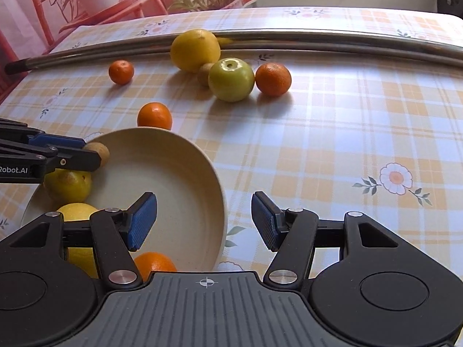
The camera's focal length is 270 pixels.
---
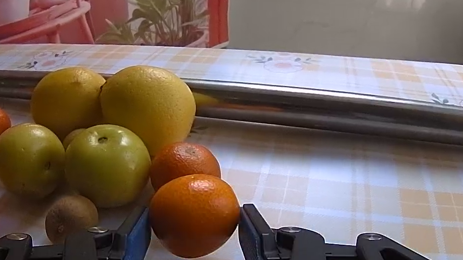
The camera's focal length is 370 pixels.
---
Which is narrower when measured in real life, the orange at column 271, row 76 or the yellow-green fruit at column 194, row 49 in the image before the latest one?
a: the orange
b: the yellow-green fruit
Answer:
a: the orange
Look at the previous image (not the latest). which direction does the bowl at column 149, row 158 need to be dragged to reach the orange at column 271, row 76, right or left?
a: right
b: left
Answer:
a: right
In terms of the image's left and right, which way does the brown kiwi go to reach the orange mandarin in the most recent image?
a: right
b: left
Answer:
a: right
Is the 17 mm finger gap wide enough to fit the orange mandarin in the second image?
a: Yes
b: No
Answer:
b: No
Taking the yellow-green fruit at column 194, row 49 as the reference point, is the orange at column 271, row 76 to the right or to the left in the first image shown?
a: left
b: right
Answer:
b: right
